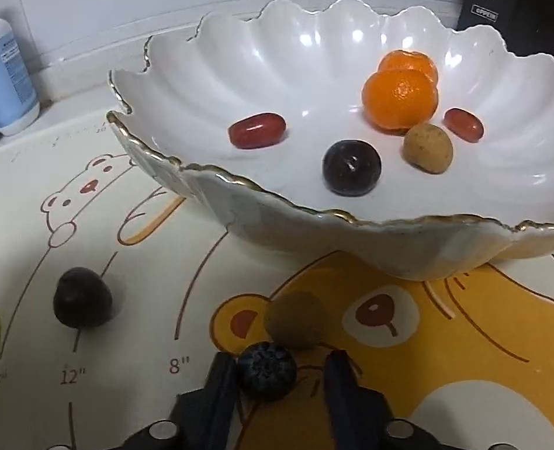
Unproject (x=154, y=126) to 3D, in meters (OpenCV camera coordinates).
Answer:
(-0.062, -0.051, 0.171)

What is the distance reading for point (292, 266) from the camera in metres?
0.160

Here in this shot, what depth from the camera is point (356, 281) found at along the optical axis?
0.499 ft

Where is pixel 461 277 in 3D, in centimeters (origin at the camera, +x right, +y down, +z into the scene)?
(8.5, 2.2, 14.9)

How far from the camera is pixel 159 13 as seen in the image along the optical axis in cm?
33.8

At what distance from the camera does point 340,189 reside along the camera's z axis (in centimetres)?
17.2

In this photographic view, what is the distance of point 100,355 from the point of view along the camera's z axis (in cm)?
13.3

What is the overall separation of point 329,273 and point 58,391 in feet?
0.429

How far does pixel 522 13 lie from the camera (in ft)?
0.891

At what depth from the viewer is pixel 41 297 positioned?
157 mm

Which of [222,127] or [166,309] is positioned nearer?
[166,309]

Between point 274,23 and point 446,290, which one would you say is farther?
point 274,23

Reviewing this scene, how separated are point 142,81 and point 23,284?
0.439ft

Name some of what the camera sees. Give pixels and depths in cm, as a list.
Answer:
- bear mat (449, 391): 11.3 cm
- dark plum (82, 297): 13.1 cm
- tan longan (295, 319): 12.3 cm
- blueberry (267, 369): 11.3 cm
- white scalloped bowl (274, 35): 27.0 cm

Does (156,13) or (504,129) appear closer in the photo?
(504,129)

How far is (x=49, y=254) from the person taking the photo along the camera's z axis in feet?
0.584

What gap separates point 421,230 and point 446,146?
11.8 cm

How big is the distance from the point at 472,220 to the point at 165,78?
0.658ft
